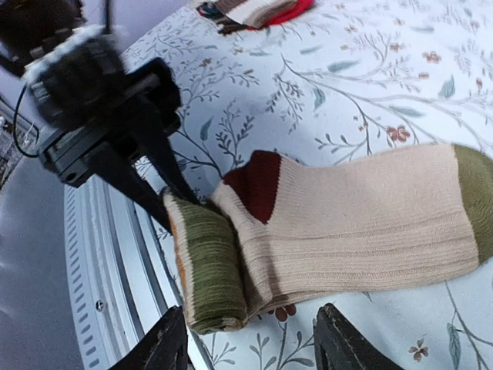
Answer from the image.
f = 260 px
Q1. Let's figure out how wide the olive-striped cuff is. Use cm. A rough figure will do. Tell me briefly.
A1. Side to side, the width of the olive-striped cuff is about 3 centimetres.

Q2. How far is the olive-striped cuff from me, looking through this camera, in cm? A rough figure will do. Tell me briefly.
A2. The olive-striped cuff lies at roughly 12 centimetres from the camera.

